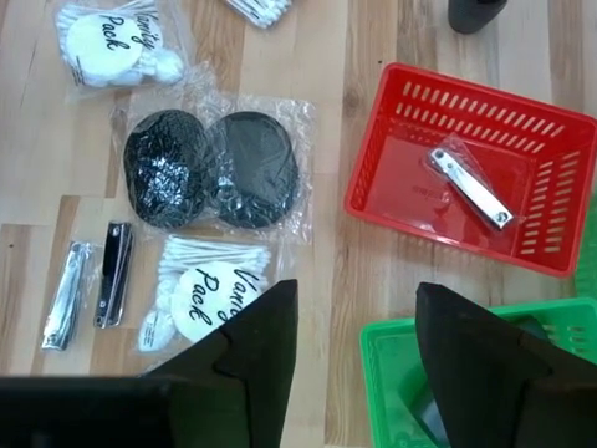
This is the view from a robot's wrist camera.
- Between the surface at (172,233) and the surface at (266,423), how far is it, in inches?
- 10 inches
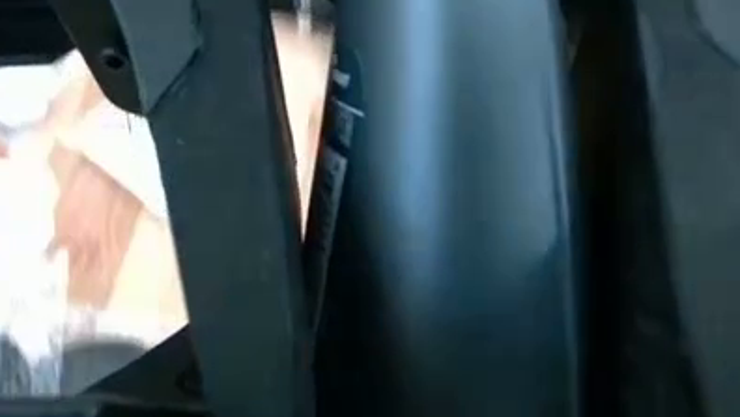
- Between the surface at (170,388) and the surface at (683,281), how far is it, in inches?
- 2 inches
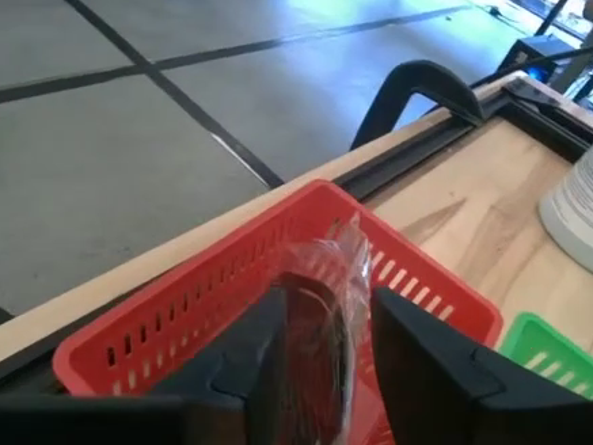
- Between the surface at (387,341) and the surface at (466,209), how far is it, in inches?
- 11 inches
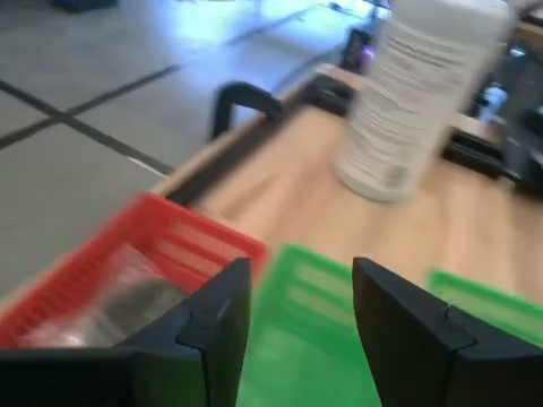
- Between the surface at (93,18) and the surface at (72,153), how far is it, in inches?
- 72 inches
